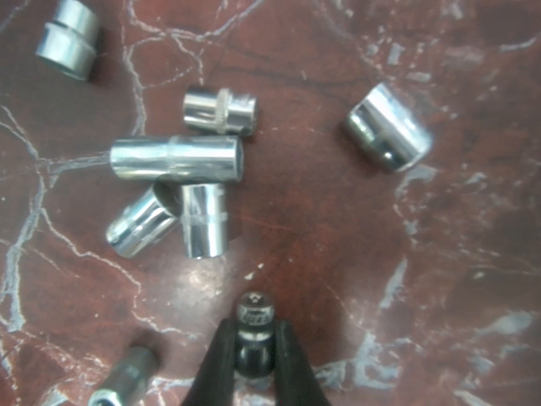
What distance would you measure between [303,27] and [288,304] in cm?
10.4

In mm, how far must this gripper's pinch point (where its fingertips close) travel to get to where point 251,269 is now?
23

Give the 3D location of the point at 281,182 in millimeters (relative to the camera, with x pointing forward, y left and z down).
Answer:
(95, -4, -8)

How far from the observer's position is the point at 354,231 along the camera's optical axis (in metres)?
0.095

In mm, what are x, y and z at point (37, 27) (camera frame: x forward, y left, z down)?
(93, 105, -74)

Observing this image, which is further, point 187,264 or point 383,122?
point 187,264

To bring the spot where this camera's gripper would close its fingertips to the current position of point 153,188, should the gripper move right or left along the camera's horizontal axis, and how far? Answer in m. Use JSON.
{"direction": "left", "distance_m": 0.037}

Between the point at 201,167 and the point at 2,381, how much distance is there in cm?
15.4

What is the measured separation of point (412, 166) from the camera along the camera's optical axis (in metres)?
0.092

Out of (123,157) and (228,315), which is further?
(228,315)

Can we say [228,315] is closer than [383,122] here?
No

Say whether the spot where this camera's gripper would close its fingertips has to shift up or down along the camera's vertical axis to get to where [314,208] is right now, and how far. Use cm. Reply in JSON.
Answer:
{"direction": "up", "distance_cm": 4.7}

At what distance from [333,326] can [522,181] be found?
0.086 meters

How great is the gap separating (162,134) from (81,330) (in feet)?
0.317

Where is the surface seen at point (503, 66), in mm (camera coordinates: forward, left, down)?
(88, -83, -46)

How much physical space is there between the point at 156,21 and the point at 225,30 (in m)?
0.030

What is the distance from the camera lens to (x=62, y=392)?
108 millimetres

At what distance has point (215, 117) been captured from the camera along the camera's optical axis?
0.260ft

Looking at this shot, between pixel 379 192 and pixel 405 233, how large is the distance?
0.71 inches

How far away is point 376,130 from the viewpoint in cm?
7.8

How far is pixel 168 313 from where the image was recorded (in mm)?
102

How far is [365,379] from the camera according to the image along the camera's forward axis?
10.0 cm

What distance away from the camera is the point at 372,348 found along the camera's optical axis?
0.324 feet

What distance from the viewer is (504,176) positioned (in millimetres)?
91

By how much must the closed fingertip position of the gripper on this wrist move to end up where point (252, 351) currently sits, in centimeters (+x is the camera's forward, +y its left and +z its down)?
(-1.2, 0.0, 0.1)
